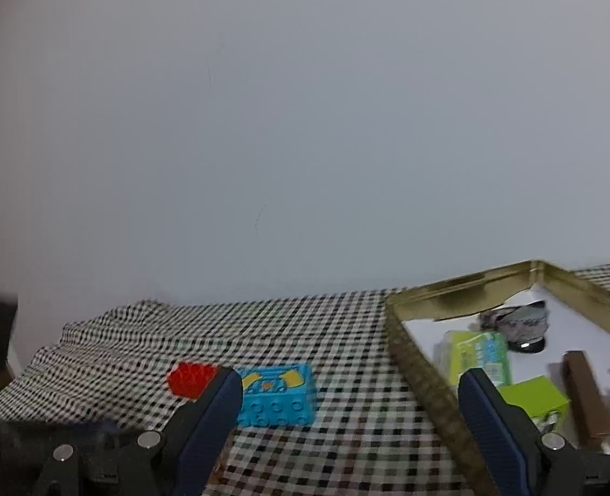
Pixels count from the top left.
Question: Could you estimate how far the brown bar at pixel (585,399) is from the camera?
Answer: 12.1 cm

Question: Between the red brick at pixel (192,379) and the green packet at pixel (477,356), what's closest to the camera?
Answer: the green packet

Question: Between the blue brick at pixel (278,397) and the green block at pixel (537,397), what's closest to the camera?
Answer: the green block

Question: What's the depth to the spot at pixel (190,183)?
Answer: 46.1 cm

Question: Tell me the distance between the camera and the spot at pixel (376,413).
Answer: 20.6 cm

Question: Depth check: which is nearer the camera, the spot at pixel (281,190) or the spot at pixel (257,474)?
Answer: the spot at pixel (257,474)

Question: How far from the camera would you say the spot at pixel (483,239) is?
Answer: 37.7 cm

